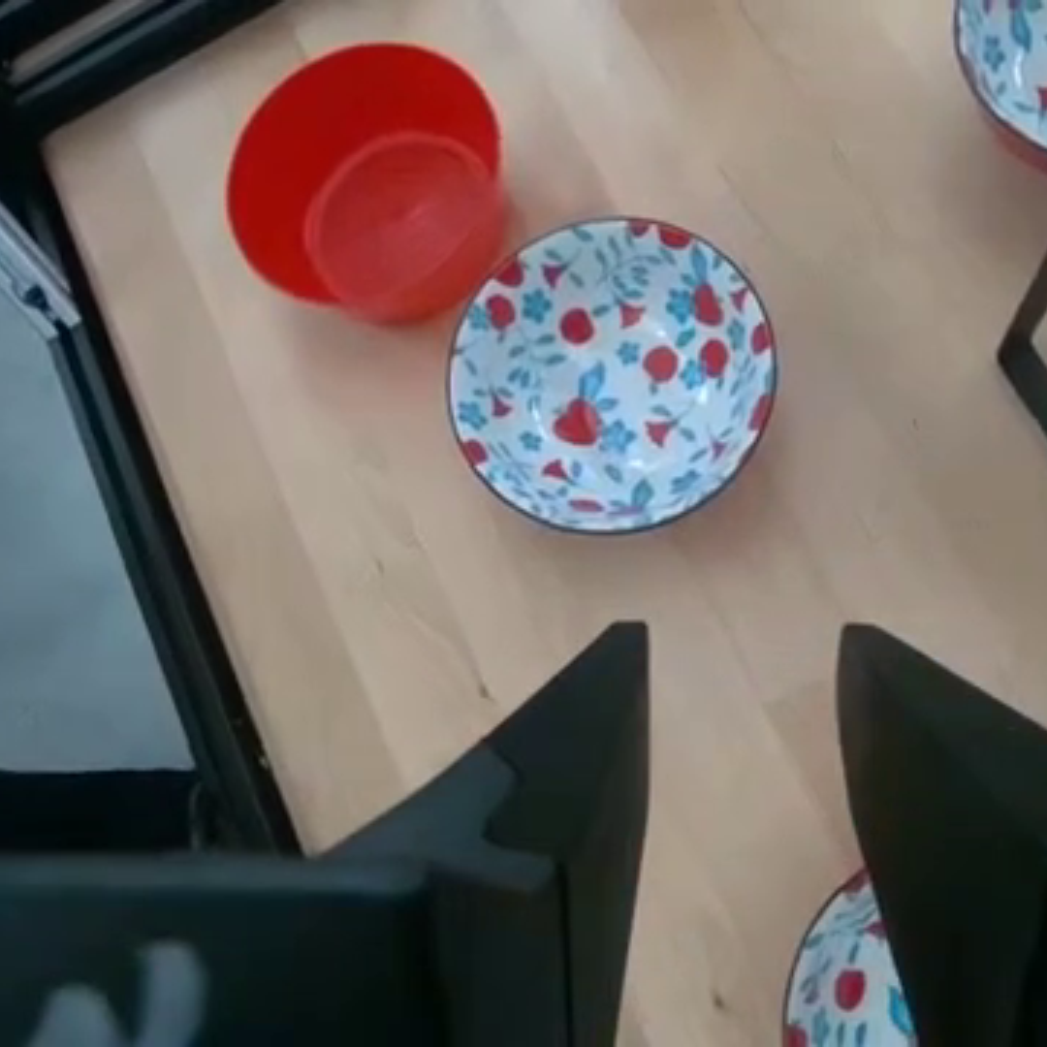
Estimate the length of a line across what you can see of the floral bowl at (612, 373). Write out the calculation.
Physical size ≈ 12.0 cm
Edge pixels: (449, 375), (775, 375)
Apparent size = 775 - 449 = 326 px
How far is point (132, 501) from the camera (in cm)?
41.8
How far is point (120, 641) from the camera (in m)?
1.295
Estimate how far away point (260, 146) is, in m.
0.403
